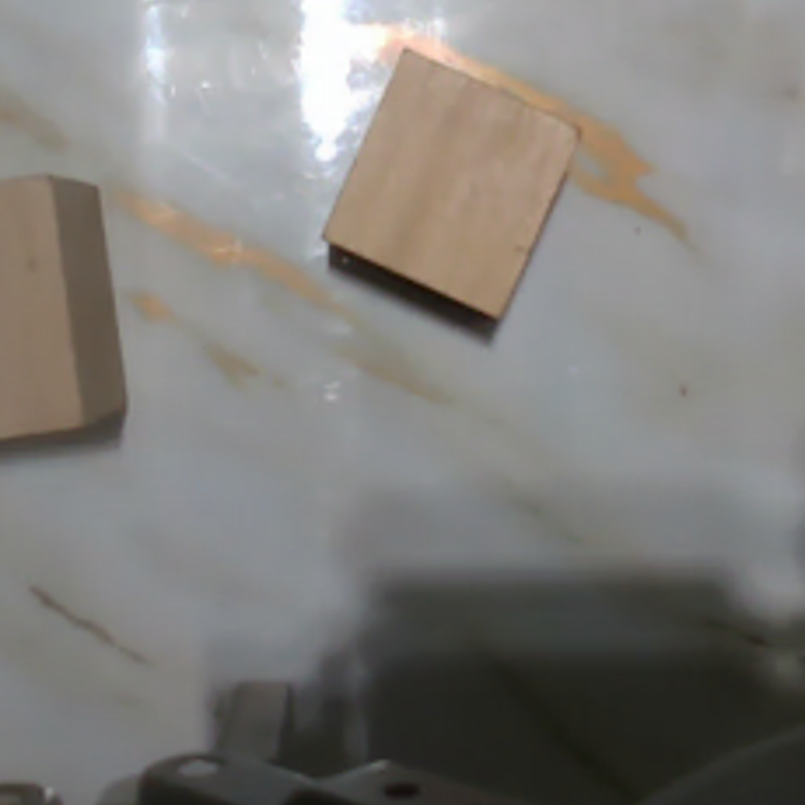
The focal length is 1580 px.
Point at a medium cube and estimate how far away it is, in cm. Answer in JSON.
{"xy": [453, 180], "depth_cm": 37.8}
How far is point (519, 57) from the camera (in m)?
0.426
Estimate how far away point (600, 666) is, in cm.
43.0
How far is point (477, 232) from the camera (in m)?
0.378
